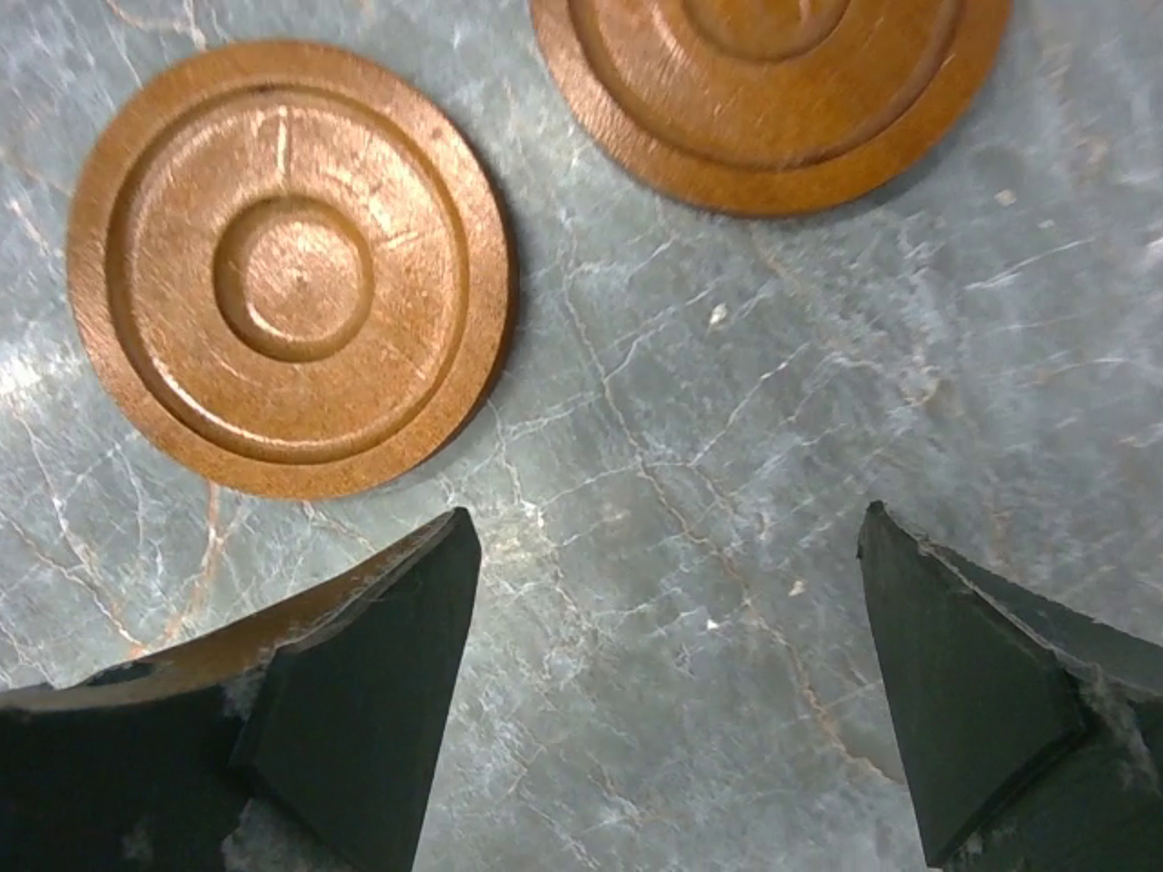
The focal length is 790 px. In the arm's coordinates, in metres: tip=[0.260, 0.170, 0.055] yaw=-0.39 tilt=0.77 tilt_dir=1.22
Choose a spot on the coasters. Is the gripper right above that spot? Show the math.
Coasters: at (291, 264)
Spot straight below the gripper: (676, 480)
Offset right in the picture ~ -0.095 m
Offset up in the picture ~ 0.054 m
Picture right, in the arm's axes = (cos(yaw), sin(yaw)) = (cos(-0.39), sin(-0.39)) = (0.925, -0.380)
Picture up, in the arm's axes = (-sin(yaw), cos(yaw)) = (0.380, 0.925)
Move = offset right * picture right + offset up * picture up = -0.095 * (0.925, -0.380) + 0.054 * (0.380, 0.925) = (-0.067, 0.086) m
New position = tip + move = (0.260, 0.170) + (-0.067, 0.086) = (0.193, 0.256) m
Length of the move = sqrt((-0.067)**2 + 0.086**2) = 0.109 m
Lined up (within 0.02 m)? 0.109 >= 0.02, so no
